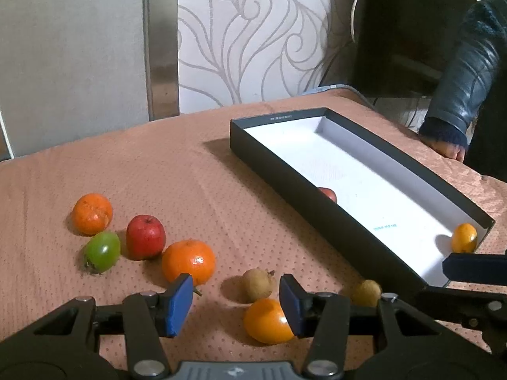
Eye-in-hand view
width across the red apple seen at 145,237 (metres):
0.03
nearer to lens (the yellow-orange fruit seen at 268,321 / the red apple seen at 145,237):
yellow-orange fruit
measured distance the green fruit seen at 102,251 to the small orange fruit seen at 463,237 (metres):
0.34
Euclidean distance the yellow-orange fruit seen at 268,321 to the red apple seen at 145,237 (metres):
0.11
camera range to the small orange fruit seen at 463,237 (metres):
0.24
